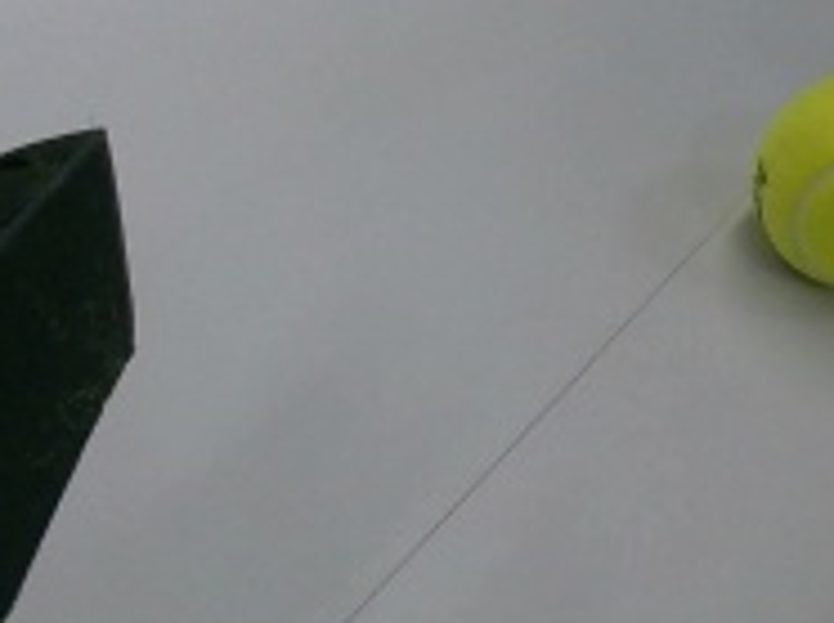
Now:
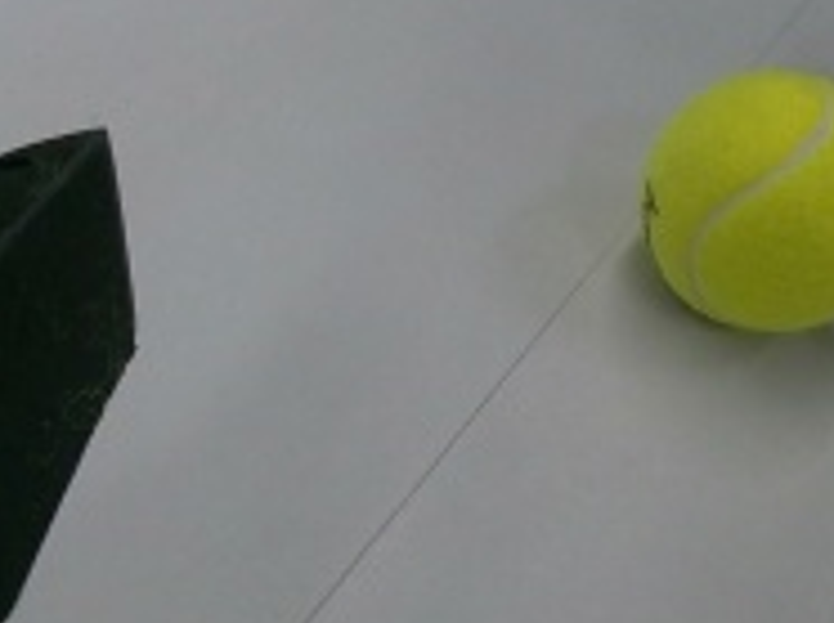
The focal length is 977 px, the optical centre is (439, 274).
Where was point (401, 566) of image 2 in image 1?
[554, 446]
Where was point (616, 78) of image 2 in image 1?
[730, 84]
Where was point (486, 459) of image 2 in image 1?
[621, 373]
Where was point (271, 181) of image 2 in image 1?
[443, 153]
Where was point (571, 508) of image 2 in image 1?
[691, 416]
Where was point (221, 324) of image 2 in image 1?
[408, 259]
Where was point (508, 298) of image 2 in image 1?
[638, 253]
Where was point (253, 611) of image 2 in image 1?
[440, 468]
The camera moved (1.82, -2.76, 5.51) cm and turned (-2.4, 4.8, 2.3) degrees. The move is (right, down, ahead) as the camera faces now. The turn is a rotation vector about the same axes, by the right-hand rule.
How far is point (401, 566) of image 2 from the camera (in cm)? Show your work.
In image 1: (554, 446)
Lens distortion: small
With the camera's turn undone = (554, 446) rotated by (2.4, -4.8, -2.3) degrees = (477, 400)
Shift in y = 400 - 566 = -166 px
Pixels from centre = 400 - 274 = 126 px
Depth = (focal length · move down - pixels from centre · move ahead) / shift = (977 · (-2.76) - 126 · 5.51) / (-166) = (-2696.52 - 694.26) / (-166) = -3390.78 / (-166) = 20.4 cm
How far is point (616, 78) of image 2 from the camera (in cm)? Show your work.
In image 1: (730, 84)
Lens distortion: small
With the camera's turn undone = (730, 84) rotated by (2.4, -4.8, -2.3) degrees = (637, 36)
Shift in y = 36 - 78 = -42 px
Pixels from centre = 36 - 274 = -238 px
Depth = (focal length · move down - pixels from centre · move ahead) / shift = (977 · (-2.76) - (-238) · 5.51) / (-42) = (-2696.52 - (-1311.38)) / (-42) = -1385.14 / (-42) = 33.0 cm
